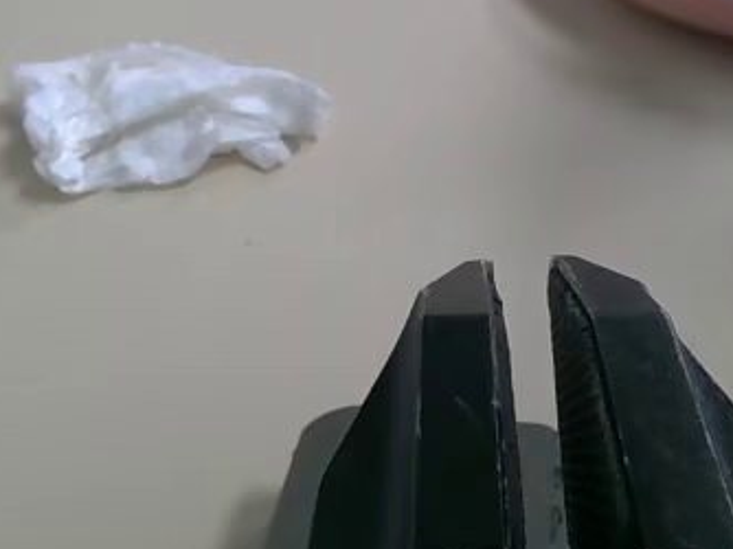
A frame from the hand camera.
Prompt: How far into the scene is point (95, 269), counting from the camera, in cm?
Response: 24.8 centimetres

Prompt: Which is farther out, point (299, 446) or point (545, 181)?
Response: Point (545, 181)

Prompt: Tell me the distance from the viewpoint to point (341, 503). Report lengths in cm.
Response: 6.6 centimetres

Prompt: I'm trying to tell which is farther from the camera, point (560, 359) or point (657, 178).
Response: Point (657, 178)

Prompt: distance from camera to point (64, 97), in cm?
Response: 29.9 centimetres

